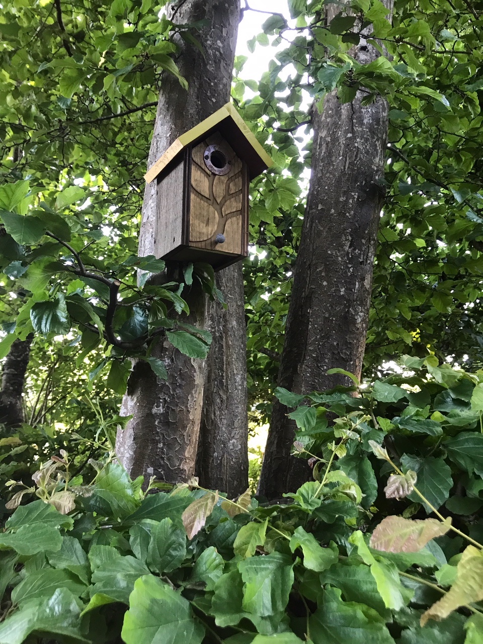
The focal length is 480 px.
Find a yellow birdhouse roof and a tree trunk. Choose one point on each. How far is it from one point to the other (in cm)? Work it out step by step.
Yellow birdhouse roof: pixel (232, 137), depth ≈ 82.8 cm
Tree trunk: pixel (329, 266), depth ≈ 94.8 cm
Gap across the image ≈ 28.4 cm
Depth gap = 94.8 - 82.8 = 12.0 cm
Straight-line distance = √(gap across the image² + depth gap²) = √(28.4² + 12.0²) = 30.8 cm
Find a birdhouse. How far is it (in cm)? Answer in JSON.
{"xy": [207, 190], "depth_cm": 80.0}
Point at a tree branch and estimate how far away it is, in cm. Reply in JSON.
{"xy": [114, 115], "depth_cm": 103.4}
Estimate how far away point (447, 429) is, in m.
0.49
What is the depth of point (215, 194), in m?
0.81
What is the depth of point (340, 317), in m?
0.92
